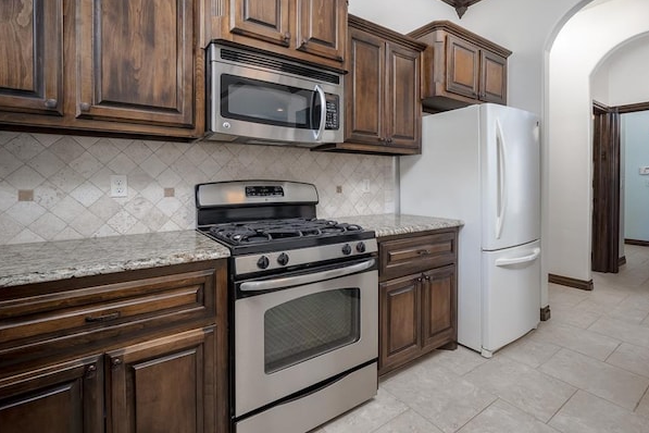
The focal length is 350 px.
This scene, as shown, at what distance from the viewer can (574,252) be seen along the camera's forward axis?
12.7 ft

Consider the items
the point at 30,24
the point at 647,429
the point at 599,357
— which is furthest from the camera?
the point at 599,357

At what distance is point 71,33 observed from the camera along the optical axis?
138 centimetres

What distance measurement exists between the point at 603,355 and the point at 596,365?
0.63ft

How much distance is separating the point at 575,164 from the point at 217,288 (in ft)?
13.5

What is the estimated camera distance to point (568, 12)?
2701 millimetres

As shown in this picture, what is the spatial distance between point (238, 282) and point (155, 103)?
0.88 metres

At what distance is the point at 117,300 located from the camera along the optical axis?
1215 millimetres

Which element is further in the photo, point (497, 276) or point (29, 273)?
point (497, 276)

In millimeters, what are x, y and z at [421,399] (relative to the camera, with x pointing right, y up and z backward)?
(531, -1004, -1943)

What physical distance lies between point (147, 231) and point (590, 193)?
4.29 m

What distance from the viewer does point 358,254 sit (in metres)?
1.79

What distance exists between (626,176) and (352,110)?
6.73m

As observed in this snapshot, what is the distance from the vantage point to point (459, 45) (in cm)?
258

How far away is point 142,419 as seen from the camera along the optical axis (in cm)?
130

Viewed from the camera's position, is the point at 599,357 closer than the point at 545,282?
Yes

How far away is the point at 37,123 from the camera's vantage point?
1.34 meters

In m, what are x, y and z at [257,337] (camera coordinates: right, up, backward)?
(-0.28, -0.51, -1.49)

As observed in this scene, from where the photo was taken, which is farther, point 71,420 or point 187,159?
point 187,159

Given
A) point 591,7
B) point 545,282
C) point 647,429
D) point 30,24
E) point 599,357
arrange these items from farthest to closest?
point 591,7 > point 545,282 > point 599,357 > point 647,429 > point 30,24

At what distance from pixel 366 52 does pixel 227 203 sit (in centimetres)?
130

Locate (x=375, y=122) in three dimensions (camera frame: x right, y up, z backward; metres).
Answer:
(0.34, 0.63, -2.34)

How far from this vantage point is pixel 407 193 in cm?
283
